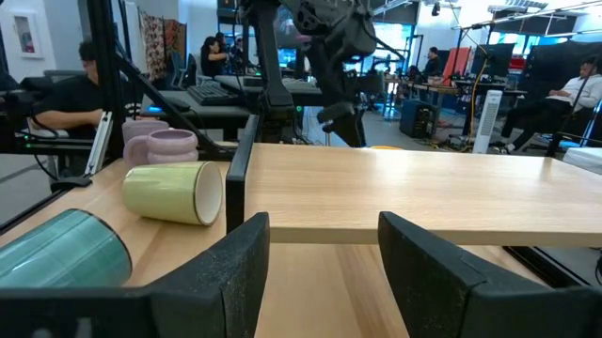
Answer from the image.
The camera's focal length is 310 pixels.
To reach the pale yellow-green mug seen at (172, 192) starting at the dark teal mug seen at (70, 253), which would be the wrong way to move in the image, right or left?
[A] left
[B] right
[A]
Suppose someone rolled the dark teal mug seen at (70, 253) directly at the pale yellow-green mug seen at (172, 192). Would it head toward the left or right of the photo?
[A] right
[B] left
[A]
To make 'the dark teal mug seen at (70, 253) is ___ the camera than the pale yellow-green mug seen at (172, 192)' false, which would you put in the blank, closer to or farther from?
[A] farther from
[B] closer to
[A]
